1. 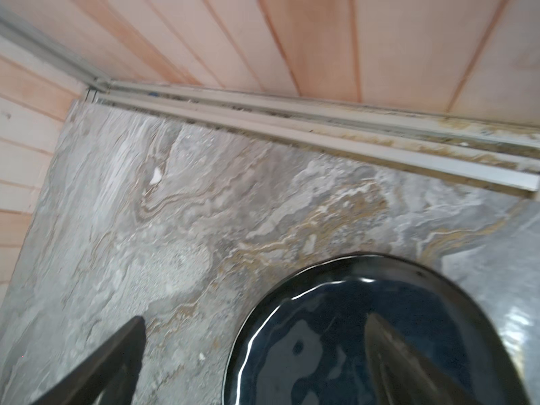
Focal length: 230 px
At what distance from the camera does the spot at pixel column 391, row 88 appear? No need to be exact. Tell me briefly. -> Around 8 in.
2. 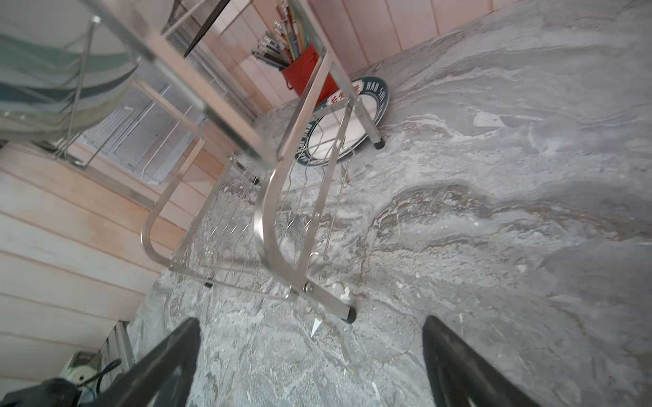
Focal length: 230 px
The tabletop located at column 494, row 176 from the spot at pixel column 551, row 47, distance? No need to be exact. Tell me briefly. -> About 7 in.
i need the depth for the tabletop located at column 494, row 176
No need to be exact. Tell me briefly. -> I'd say 9 in.
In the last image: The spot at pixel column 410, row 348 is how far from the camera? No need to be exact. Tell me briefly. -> About 8 in from the camera.
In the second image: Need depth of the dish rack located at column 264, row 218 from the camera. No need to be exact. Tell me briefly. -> Roughly 7 in from the viewpoint.
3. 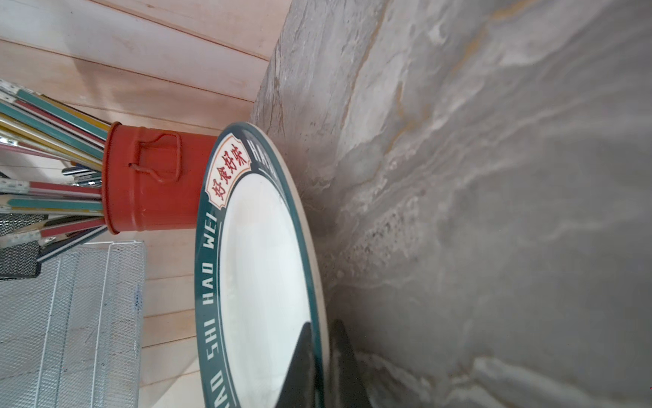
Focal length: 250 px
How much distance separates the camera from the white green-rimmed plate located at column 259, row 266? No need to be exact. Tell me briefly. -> That's 6 in.
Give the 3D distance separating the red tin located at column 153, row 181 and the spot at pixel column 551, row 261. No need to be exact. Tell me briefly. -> approx 9 in
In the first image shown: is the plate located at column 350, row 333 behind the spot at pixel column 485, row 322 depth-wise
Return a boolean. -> true
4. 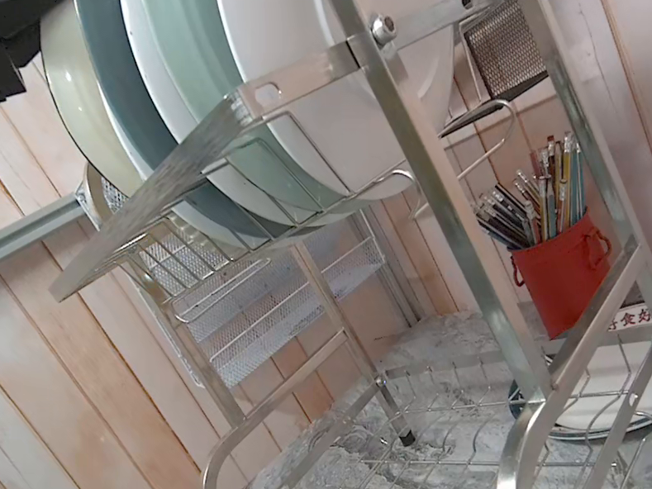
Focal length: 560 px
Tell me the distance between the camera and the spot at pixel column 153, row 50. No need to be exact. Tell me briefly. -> 10 in from the camera.
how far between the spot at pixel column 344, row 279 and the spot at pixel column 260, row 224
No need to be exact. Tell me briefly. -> I'd say 21 in.
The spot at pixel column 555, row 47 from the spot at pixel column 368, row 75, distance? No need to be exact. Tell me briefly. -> My estimate is 6 in.
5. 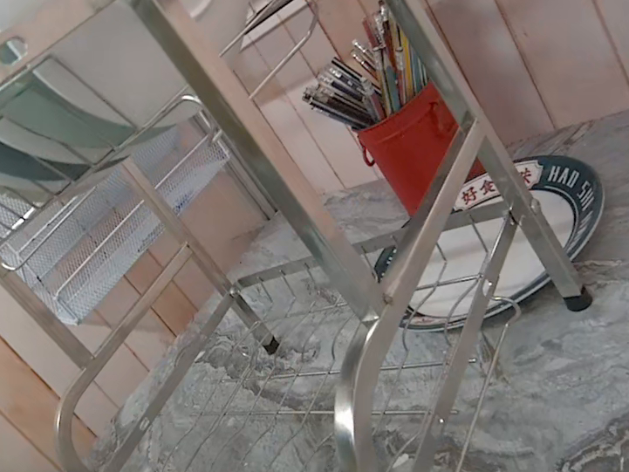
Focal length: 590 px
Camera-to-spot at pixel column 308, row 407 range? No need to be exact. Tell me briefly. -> Looks like 21 in.
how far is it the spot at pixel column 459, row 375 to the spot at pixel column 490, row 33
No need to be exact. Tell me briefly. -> About 16 in apart.
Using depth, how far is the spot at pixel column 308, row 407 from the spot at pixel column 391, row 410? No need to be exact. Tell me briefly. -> About 4 in apart.
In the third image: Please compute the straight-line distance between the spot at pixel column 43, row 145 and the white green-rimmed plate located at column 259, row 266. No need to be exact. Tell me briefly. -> Around 7 in, point to point.
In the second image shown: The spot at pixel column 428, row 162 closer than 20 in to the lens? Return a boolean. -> true
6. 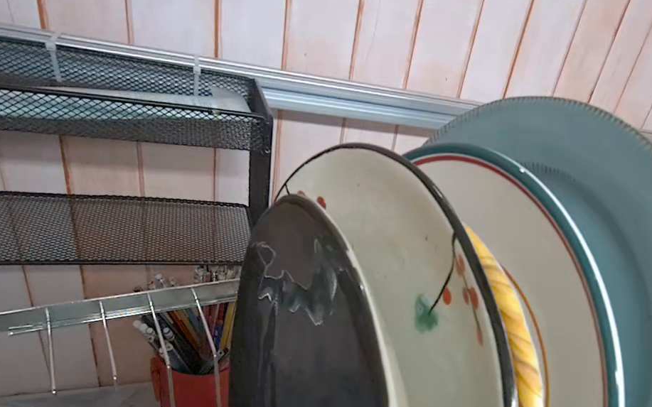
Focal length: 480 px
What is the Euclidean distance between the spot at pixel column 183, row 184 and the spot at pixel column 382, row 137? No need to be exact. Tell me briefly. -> It's about 9 in.
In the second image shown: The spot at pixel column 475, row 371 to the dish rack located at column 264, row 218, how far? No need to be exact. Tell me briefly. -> 5 in
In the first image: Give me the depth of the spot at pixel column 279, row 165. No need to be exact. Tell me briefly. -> Maybe 8 in.
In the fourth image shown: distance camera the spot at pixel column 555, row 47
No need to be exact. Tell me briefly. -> 14 in from the camera.
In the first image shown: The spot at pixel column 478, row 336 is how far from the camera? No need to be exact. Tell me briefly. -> 5 in.
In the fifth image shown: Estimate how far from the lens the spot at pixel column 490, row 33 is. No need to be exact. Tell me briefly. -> Somewhere near 25 in.
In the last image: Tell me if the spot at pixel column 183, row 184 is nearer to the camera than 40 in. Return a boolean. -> true
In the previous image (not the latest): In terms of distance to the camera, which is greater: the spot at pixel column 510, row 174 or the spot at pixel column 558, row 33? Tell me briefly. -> The spot at pixel column 558, row 33 is farther.
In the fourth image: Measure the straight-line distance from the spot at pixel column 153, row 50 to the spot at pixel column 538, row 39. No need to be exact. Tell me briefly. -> Best guess: 9 in.
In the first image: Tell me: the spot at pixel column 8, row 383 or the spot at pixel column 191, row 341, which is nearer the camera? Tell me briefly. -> The spot at pixel column 191, row 341 is closer.
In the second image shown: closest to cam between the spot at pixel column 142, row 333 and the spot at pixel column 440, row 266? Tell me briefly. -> That's the spot at pixel column 440, row 266.
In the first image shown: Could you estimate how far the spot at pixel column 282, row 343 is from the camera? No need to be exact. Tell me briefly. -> 6 in.
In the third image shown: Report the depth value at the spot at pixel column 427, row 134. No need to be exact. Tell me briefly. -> About 3 in from the camera.
